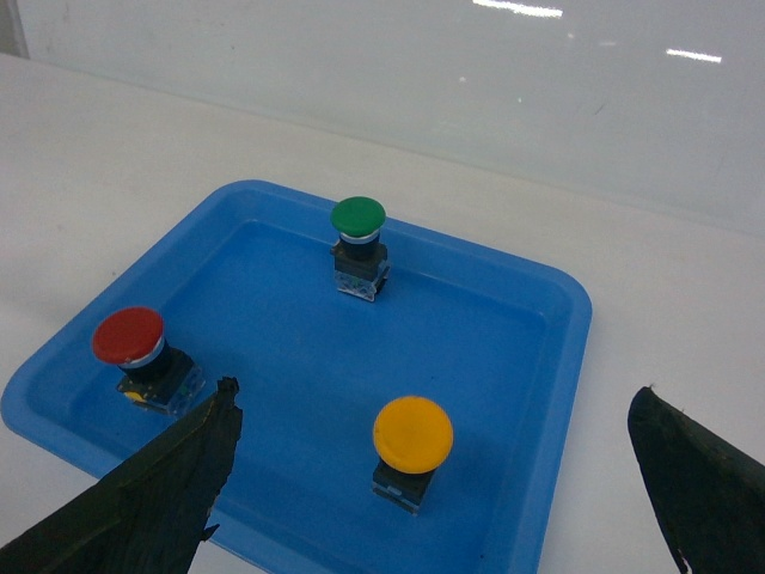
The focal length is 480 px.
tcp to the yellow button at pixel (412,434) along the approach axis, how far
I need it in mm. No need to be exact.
91 mm.

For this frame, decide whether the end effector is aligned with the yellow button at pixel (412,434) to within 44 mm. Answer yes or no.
No.

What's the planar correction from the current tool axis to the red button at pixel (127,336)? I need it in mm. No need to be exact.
Left 159 mm, then down 81 mm.

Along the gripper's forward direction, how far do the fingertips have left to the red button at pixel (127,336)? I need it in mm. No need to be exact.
142 mm.

